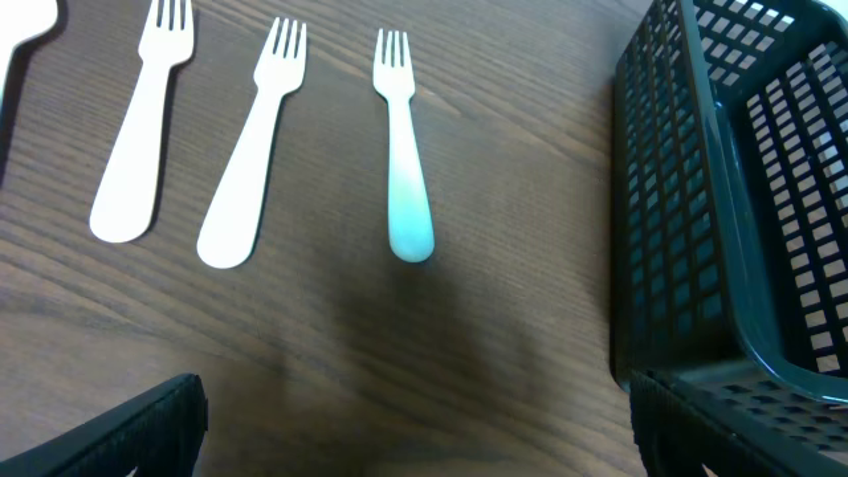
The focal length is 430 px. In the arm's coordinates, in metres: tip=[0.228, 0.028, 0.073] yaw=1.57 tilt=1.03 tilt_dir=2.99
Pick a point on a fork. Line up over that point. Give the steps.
Fork: pixel (125, 199)
Going straight down, the gripper lands at: (366, 439)
Error right in the picture ~ -0.115 m
Error up in the picture ~ 0.091 m
Picture right, in the arm's axes = (cos(yaw), sin(yaw)) = (cos(1.57), sin(1.57)) = (0.001, 1.000)
Picture up, in the arm's axes = (-sin(yaw), cos(yaw)) = (-1.000, 0.001)
Move = error right * picture right + error up * picture up = -0.115 * (0.001, 1.000) + 0.091 * (-1.000, 0.001) = (-0.091, -0.115) m
New position = tip + move = (0.228, 0.028) + (-0.091, -0.115) = (0.137, -0.087) m
Distance to move = sqrt((-0.091)**2 + (-0.115)**2) = 0.147 m
Lined up before moving (within 0.02 m)? 0.147 >= 0.02, so no
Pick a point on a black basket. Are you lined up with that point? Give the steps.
Black basket: pixel (766, 286)
Going straight down, the gripper lands at: (366, 439)
Error right in the picture ~ 0.228 m
Error up in the picture ~ 0.089 m
Picture right, in the arm's axes = (cos(yaw), sin(yaw)) = (cos(1.57), sin(1.57)) = (0.001, 1.000)
Picture up, in the arm's axes = (-sin(yaw), cos(yaw)) = (-1.000, 0.001)
Move = error right * picture right + error up * picture up = 0.228 * (0.001, 1.000) + 0.089 * (-1.000, 0.001) = (-0.089, 0.228) m
New position = tip + move = (0.228, 0.028) + (-0.089, 0.228) = (0.139, 0.256) m
Distance to move = sqrt((-0.089)**2 + 0.228**2) = 0.245 m
Lined up (within 0.02 m)? 0.245 >= 0.02, so no
